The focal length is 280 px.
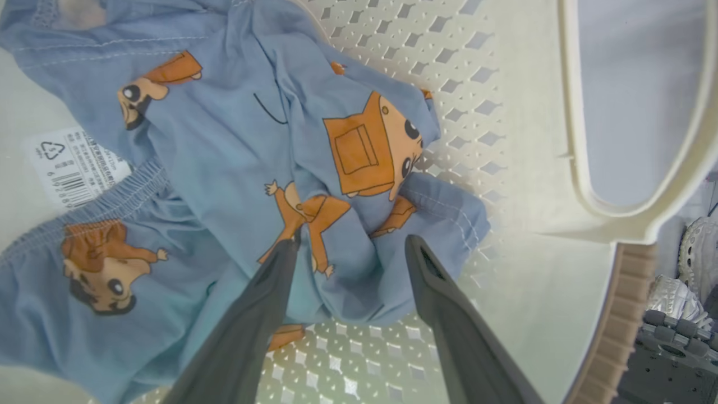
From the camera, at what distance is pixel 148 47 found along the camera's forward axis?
4.75 inches

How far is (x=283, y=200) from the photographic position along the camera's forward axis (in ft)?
0.368

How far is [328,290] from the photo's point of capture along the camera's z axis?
102mm

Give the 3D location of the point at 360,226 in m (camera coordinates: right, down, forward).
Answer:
(0.002, 0.012, 0.104)

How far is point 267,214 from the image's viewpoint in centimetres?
11.3

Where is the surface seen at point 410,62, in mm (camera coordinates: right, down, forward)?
(22, -55, 113)

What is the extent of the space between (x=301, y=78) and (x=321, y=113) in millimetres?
17

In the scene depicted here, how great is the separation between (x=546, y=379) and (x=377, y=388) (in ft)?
0.204

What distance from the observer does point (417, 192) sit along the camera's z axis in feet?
0.402

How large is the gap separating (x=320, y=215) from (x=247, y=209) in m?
0.033

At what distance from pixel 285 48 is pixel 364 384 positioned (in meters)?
0.142

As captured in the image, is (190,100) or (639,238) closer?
(639,238)

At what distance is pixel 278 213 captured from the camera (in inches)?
4.42

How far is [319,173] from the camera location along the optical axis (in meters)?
0.106

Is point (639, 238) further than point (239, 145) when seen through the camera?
No

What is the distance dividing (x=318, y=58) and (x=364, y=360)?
0.131 m

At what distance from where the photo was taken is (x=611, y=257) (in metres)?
0.085

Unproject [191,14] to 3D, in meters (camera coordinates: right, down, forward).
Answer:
(-0.076, -0.084, 0.124)

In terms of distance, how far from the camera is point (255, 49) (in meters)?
0.115

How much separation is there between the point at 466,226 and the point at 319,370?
9.1 centimetres
